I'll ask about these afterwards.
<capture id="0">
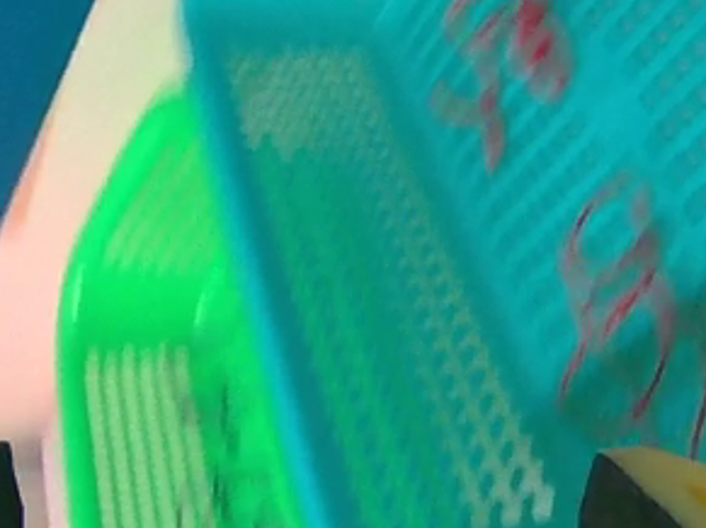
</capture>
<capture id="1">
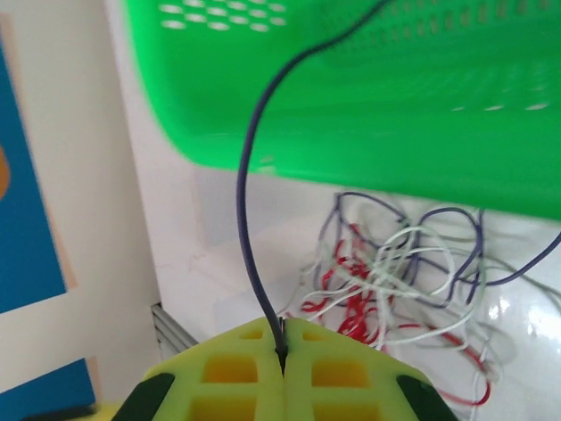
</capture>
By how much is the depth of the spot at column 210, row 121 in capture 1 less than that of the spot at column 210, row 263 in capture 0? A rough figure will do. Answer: 49 centimeters
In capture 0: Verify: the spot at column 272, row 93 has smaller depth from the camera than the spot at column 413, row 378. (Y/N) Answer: N
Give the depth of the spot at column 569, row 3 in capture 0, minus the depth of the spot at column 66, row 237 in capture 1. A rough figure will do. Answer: -15 centimeters
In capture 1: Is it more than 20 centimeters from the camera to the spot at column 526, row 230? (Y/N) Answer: N
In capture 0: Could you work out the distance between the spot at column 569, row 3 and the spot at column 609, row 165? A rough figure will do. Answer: 7 centimeters
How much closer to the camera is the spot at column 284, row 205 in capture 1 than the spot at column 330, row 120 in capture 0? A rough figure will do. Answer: 19 centimeters
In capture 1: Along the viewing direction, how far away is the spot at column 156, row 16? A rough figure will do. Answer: 17 centimeters
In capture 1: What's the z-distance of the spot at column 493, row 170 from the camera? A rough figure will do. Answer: 6 centimeters
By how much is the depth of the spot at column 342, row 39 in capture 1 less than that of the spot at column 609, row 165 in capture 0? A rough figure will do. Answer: 19 centimeters
